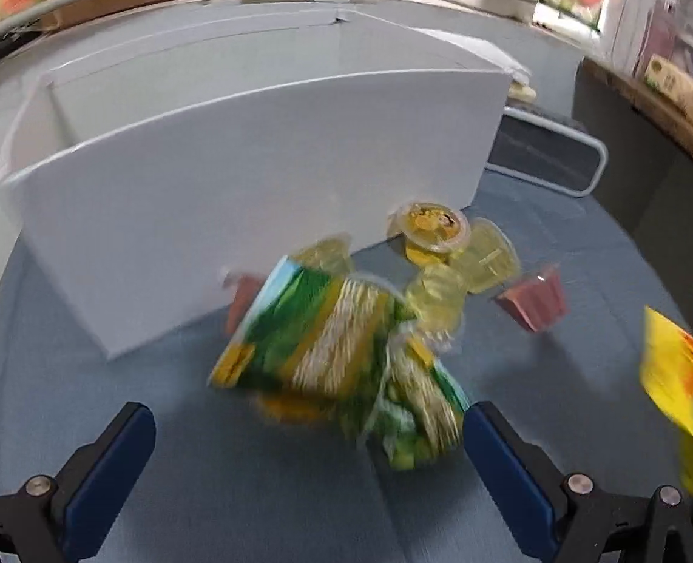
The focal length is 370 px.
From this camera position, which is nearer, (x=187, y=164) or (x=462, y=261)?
(x=187, y=164)

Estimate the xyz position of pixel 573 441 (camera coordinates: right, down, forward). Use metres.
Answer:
(0.131, 0.088, 0.170)

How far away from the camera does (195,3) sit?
332 millimetres

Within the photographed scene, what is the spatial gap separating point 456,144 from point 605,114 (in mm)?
721

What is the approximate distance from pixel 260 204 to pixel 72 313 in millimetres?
145

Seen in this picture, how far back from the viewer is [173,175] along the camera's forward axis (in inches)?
5.10

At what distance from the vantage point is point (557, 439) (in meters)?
0.170

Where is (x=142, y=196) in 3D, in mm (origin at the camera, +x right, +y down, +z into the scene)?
(-78, -34, 127)

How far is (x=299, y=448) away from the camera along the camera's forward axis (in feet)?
0.524

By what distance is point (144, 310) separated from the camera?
0.552 ft

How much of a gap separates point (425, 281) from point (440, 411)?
7.9cm

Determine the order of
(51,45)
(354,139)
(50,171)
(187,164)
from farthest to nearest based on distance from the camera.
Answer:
(51,45)
(354,139)
(187,164)
(50,171)

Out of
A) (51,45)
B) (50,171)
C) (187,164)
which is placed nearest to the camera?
(50,171)

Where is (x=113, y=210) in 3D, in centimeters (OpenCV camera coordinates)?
(-8.9, -2.9, 12.3)

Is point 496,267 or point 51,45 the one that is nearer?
point 496,267

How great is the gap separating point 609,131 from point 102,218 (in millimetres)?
970

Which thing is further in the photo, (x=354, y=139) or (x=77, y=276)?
(x=354, y=139)

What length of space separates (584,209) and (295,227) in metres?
0.307

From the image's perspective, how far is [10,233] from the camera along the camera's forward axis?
17.48 inches

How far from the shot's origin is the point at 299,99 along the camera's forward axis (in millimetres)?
140

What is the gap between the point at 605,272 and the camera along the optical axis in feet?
0.871

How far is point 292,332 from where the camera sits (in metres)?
0.140

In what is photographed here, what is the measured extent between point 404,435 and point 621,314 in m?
0.219
